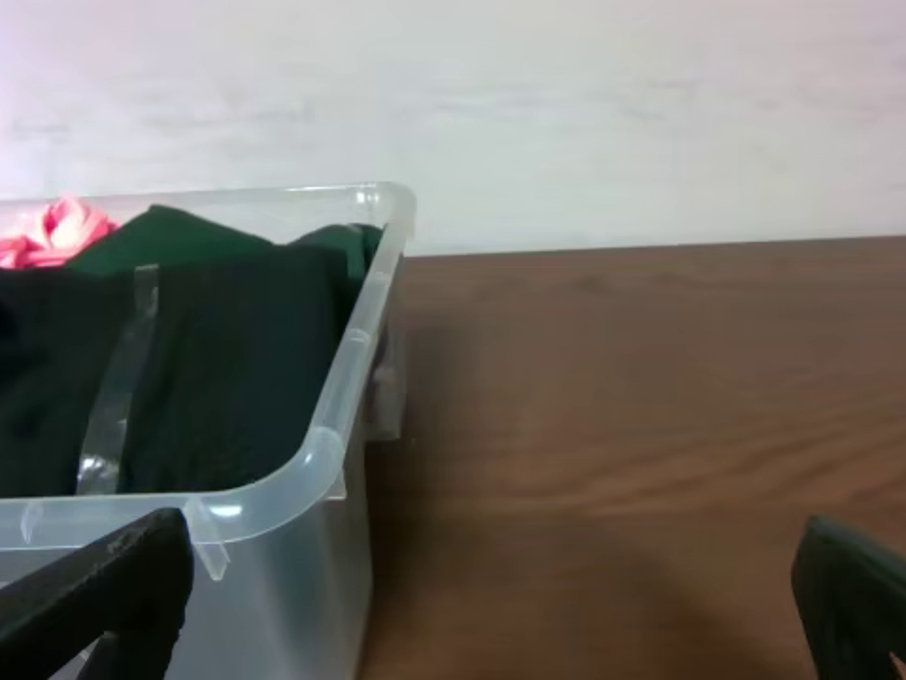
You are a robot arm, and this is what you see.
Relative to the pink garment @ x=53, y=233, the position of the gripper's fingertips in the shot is lower.
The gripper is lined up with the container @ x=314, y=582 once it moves 2.4 inches to the left and 3.5 inches down.
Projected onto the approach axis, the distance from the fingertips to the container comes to 3.2 inches.
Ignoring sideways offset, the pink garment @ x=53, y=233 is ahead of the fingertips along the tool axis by 10.6 inches.
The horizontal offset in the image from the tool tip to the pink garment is 10.0 inches to the left.
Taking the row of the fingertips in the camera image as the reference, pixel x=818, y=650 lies below it.
